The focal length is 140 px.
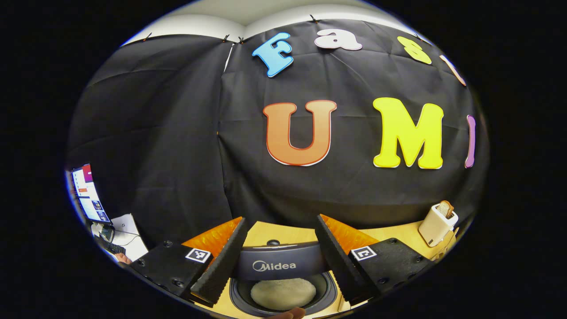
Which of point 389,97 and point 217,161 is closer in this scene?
point 389,97

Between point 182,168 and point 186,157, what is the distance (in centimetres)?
6.0

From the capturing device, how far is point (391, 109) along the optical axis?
0.33 m

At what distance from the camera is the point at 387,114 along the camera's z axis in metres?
0.35

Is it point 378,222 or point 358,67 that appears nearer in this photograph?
point 358,67

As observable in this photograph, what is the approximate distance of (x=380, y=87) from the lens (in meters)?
0.34

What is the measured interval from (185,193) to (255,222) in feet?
1.35

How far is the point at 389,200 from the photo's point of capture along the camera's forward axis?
15.55 inches

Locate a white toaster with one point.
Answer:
(436,223)

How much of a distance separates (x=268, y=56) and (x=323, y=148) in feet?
2.01

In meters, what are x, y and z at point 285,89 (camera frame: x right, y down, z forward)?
(0.010, -0.354, 0.534)

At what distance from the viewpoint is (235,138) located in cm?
61.3

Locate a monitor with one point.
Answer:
(88, 195)

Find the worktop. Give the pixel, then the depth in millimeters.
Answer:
(390, 232), 401 millimeters

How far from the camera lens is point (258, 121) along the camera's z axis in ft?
1.93

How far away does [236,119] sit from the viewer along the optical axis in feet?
2.01

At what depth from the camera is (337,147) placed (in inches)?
18.38

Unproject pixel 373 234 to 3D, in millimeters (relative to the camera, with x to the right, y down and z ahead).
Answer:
(392, 358, 430)

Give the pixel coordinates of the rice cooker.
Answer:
(283, 285)

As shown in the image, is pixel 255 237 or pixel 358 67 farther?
pixel 255 237

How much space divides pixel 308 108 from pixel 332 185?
34.3 centimetres
